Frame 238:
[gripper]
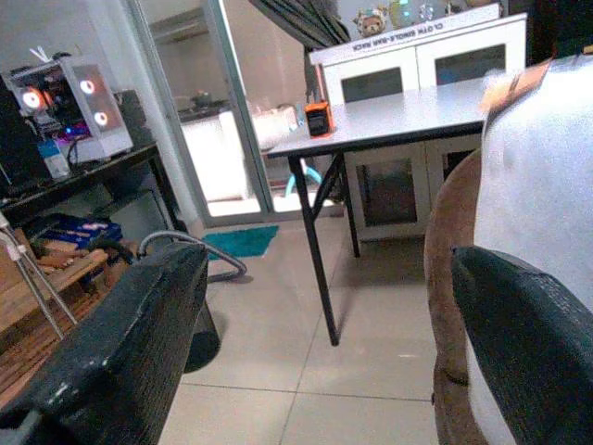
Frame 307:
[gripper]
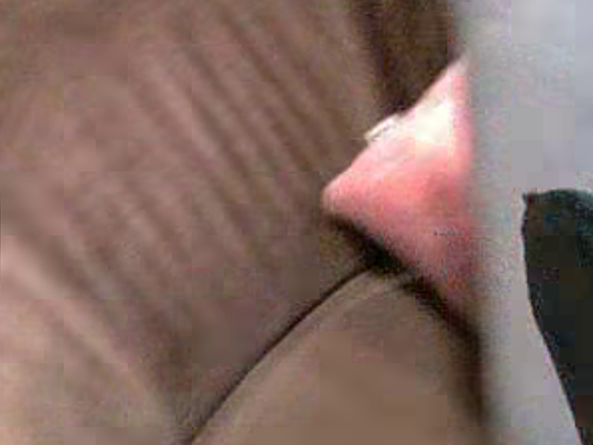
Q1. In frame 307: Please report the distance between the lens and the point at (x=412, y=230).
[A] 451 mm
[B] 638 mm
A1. B

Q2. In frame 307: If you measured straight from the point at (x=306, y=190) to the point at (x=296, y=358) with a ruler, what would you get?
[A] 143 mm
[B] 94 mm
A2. A

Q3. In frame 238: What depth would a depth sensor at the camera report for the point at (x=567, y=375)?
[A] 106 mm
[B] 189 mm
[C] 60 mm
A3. C

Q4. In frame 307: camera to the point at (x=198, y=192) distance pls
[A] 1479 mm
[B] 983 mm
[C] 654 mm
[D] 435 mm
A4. C

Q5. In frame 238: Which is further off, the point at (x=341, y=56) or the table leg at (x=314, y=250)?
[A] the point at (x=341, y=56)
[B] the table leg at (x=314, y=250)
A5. A

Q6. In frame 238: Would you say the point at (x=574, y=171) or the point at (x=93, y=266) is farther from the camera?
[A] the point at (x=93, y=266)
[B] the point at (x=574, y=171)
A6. A

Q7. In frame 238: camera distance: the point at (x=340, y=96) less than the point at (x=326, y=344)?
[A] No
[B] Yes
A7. A

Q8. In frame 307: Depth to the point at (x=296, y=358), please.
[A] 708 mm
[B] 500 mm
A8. A

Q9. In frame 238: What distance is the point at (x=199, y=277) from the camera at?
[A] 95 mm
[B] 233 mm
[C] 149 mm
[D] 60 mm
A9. A

